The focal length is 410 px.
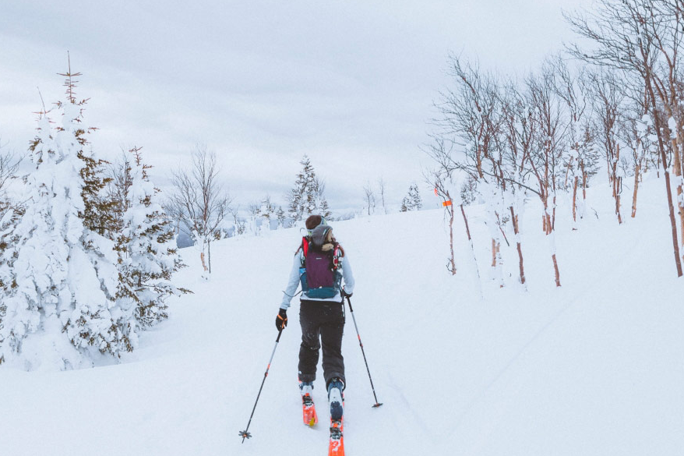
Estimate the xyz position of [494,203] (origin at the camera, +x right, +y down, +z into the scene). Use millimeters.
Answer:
(4009, -581, 10811)

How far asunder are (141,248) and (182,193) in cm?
1910

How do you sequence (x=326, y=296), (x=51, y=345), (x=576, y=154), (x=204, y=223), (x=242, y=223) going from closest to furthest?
(x=326, y=296)
(x=51, y=345)
(x=576, y=154)
(x=204, y=223)
(x=242, y=223)

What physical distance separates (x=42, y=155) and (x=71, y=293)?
11.9 feet

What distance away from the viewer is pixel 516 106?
13.4 metres

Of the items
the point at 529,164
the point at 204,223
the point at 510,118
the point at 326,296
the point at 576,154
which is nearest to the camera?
the point at 326,296

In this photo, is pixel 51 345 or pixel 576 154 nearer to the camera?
pixel 51 345

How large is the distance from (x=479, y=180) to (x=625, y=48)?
4183mm

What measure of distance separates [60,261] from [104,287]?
1284mm

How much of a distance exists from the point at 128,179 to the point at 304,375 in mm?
18610

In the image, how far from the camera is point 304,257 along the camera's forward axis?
16.8ft

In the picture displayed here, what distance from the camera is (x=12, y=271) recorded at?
1071 cm

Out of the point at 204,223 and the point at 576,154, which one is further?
the point at 204,223

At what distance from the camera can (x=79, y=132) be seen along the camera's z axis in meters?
11.6

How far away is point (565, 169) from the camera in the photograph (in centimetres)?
2736

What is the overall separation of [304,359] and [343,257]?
142 cm

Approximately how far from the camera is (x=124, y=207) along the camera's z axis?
747 inches

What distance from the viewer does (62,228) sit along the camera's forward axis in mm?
10705

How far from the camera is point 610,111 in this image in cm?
1898

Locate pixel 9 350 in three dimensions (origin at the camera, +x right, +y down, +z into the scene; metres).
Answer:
(-8.25, 3.08, 9.97)

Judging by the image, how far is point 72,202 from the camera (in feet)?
35.8

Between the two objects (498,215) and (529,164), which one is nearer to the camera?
(498,215)

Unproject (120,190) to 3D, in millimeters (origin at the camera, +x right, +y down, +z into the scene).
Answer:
(-11417, -1818, 21476)
